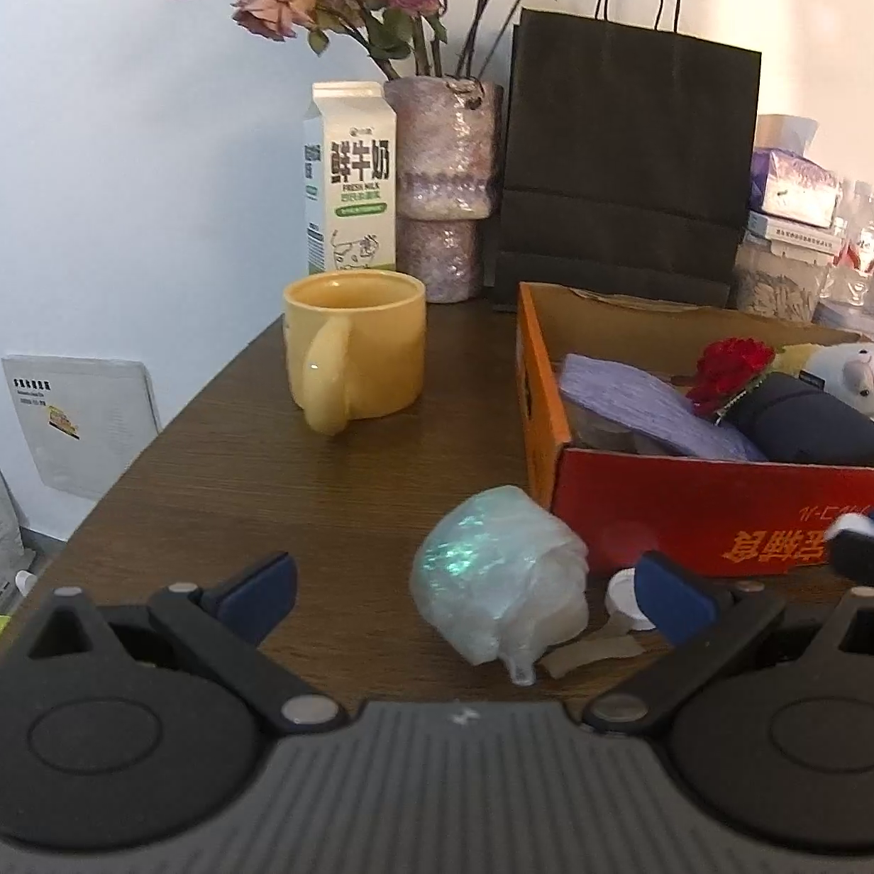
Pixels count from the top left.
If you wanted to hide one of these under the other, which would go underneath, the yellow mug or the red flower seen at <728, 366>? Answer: the red flower
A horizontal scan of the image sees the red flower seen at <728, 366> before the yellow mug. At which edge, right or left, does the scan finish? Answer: left
